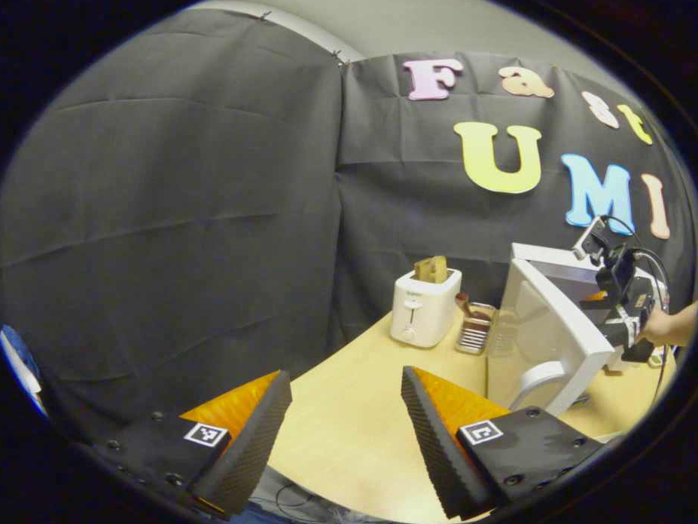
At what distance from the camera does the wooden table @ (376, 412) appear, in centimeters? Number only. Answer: 32.2
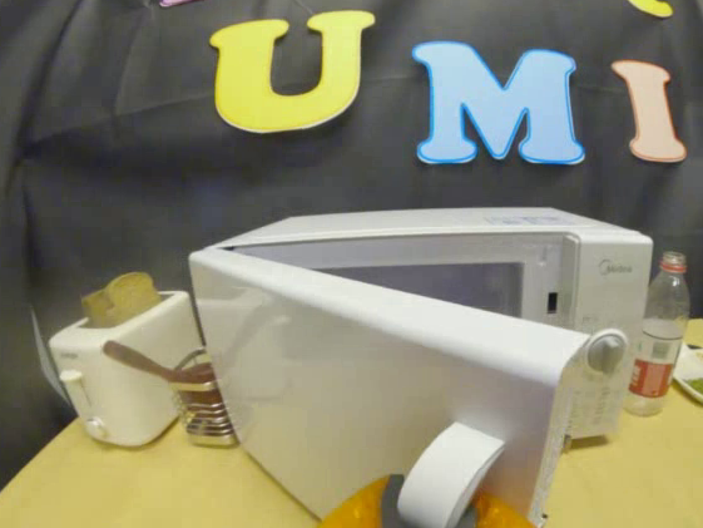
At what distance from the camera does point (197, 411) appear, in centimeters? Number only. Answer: 44.2
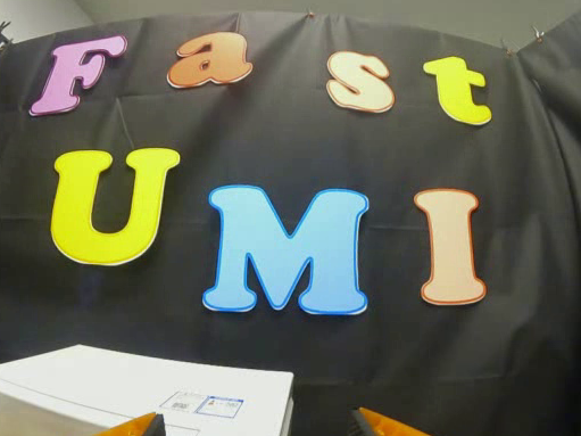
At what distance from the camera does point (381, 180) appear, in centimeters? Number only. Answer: 84.4
